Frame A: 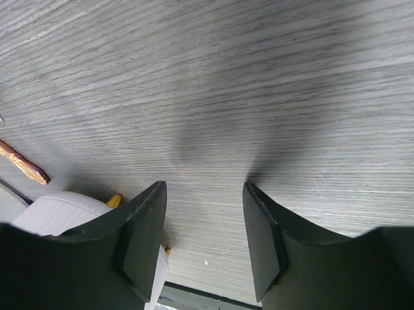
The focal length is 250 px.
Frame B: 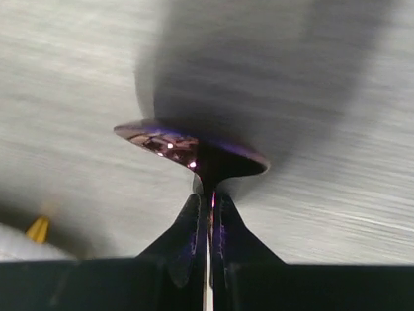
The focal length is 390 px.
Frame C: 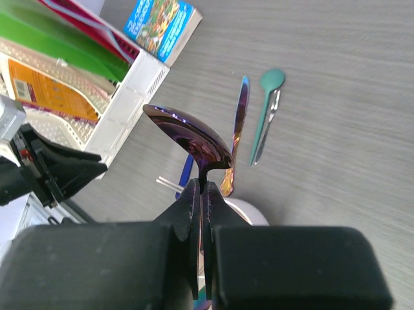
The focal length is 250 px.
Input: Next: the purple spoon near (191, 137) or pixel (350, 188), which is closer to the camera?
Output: Of pixel (350, 188) and the purple spoon near (191, 137), the one nearer the lens is the purple spoon near (191, 137).
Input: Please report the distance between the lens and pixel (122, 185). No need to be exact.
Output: From the look of it, pixel (122, 185) is 60 centimetres from the camera.
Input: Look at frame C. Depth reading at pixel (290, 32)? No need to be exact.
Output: In camera coordinates, pixel (290, 32) has a depth of 45 centimetres.
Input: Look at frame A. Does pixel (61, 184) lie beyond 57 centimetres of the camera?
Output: no
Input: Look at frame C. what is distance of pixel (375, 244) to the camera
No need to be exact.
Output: The camera is separated from pixel (375, 244) by 34 centimetres.
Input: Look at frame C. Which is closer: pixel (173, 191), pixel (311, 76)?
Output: Between pixel (173, 191) and pixel (311, 76), the lens is nearest to pixel (311, 76).
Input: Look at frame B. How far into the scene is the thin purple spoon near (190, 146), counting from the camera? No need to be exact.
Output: In camera coordinates, the thin purple spoon near (190, 146) has a depth of 12 centimetres.
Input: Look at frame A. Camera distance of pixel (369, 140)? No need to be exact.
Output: From the lens, pixel (369, 140) is about 10 centimetres away.
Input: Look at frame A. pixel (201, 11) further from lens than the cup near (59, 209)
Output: no
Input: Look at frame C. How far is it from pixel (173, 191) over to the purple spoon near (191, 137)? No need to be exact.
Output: Straight-line distance, pixel (173, 191) to the purple spoon near (191, 137): 42 centimetres.
